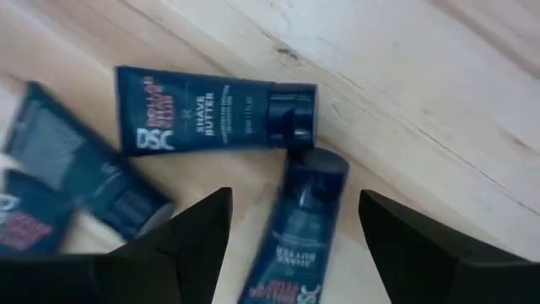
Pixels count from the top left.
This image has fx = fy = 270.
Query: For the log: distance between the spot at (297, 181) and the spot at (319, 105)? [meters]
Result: The actual distance between the spot at (297, 181) and the spot at (319, 105) is close to 0.041 meters.
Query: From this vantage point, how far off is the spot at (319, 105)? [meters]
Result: In camera coordinates, the spot at (319, 105) has a depth of 0.135 meters.
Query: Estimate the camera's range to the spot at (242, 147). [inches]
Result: The spot at (242, 147) appears at a camera distance of 4.8 inches.
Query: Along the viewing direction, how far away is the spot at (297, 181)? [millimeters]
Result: The z-distance from the camera to the spot at (297, 181) is 119 millimeters.
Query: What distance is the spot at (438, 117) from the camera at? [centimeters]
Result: In this image, the depth of the spot at (438, 117) is roughly 13.0 centimeters.
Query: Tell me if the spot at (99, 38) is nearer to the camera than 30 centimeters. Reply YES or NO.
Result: YES.
